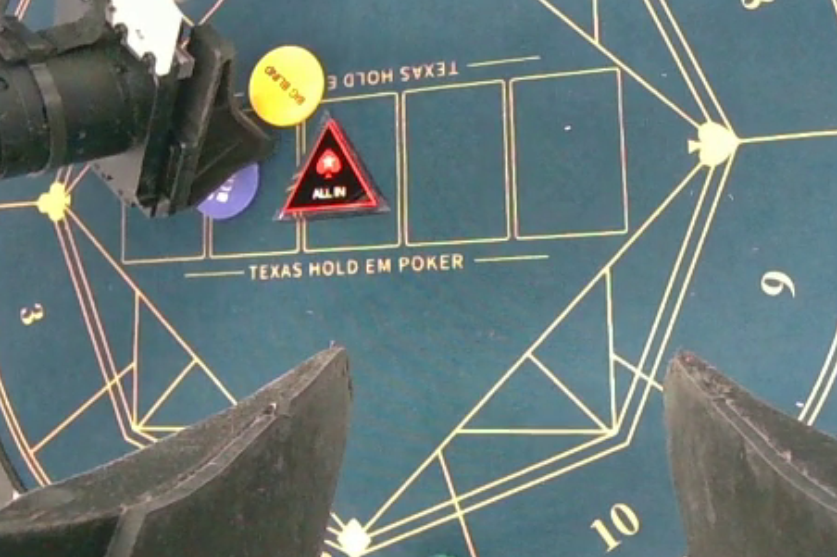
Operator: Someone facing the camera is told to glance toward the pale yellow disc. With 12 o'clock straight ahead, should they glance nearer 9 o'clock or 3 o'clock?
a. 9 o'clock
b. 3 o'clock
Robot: b
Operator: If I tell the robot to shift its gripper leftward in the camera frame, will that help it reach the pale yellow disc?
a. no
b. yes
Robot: b
